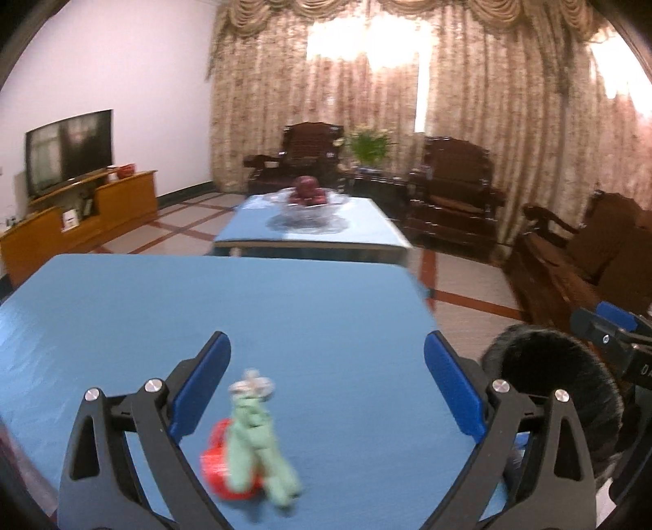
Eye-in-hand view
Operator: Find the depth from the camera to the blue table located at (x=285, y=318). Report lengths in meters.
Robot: approximately 0.40 meters
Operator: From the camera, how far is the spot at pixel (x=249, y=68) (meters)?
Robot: approximately 2.58 meters
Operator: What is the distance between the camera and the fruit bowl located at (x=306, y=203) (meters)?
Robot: approximately 0.76 meters
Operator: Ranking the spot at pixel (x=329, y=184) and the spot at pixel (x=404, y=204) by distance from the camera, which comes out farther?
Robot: the spot at pixel (x=329, y=184)
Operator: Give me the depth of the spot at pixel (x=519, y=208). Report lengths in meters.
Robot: approximately 2.10 meters
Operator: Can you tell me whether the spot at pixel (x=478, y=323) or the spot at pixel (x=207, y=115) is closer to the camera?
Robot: the spot at pixel (x=478, y=323)
